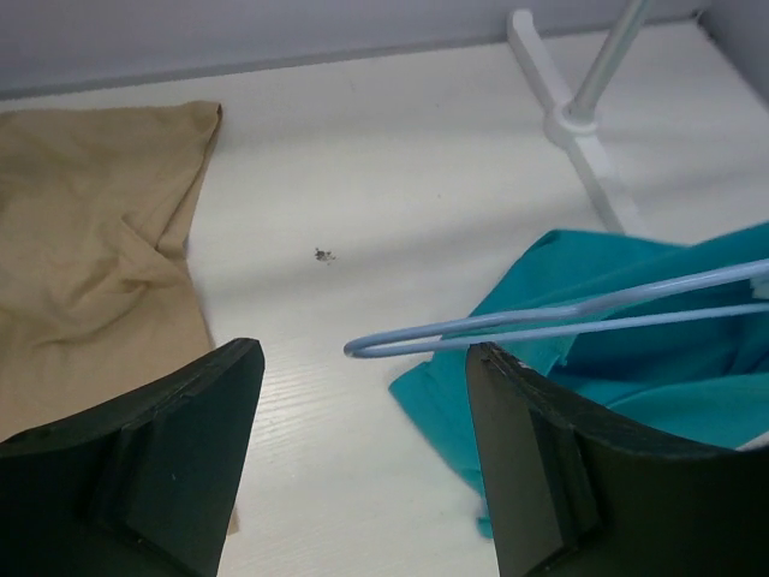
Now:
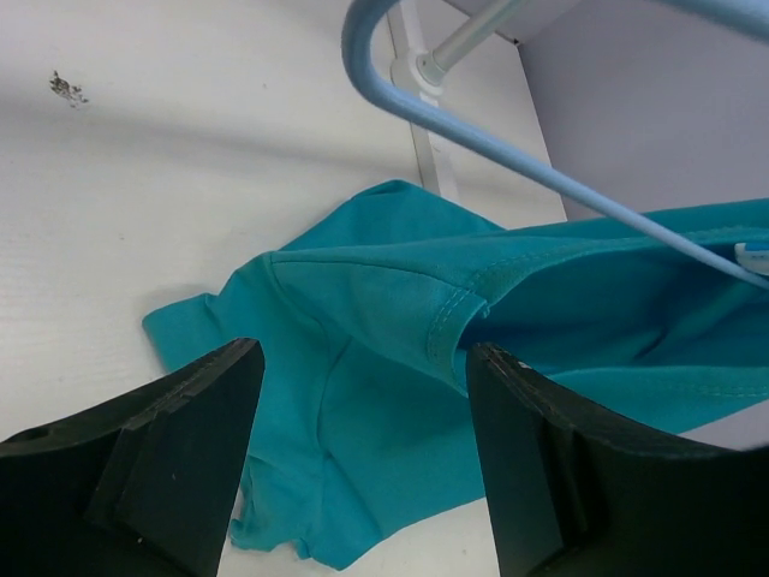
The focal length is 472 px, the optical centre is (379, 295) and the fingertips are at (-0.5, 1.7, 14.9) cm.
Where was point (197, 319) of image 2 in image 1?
[422, 381]
